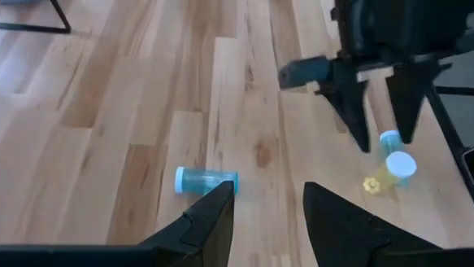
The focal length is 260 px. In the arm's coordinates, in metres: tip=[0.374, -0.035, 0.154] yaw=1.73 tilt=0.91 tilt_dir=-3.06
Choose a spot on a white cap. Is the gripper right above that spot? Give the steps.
White cap: at (400, 163)
Spot straight below the gripper: (244, 260)
Error right in the picture ~ 0.146 m
Error up in the picture ~ 0.080 m
Picture right, in the arm's axes = (cos(yaw), sin(yaw)) = (cos(1.73), sin(1.73)) = (-0.159, 0.987)
Picture up, in the arm's axes = (-sin(yaw), cos(yaw)) = (-0.987, -0.159)
Move = error right * picture right + error up * picture up = 0.146 * (-0.159, 0.987) + 0.080 * (-0.987, -0.159) = (-0.102, 0.131) m
New position = tip + move = (0.374, -0.035) + (-0.102, 0.131) = (0.272, 0.096) m
Distance to move = sqrt((-0.102)**2 + 0.131**2) = 0.166 m
Lined up (within 0.02 m)? 0.166 >= 0.02, so no
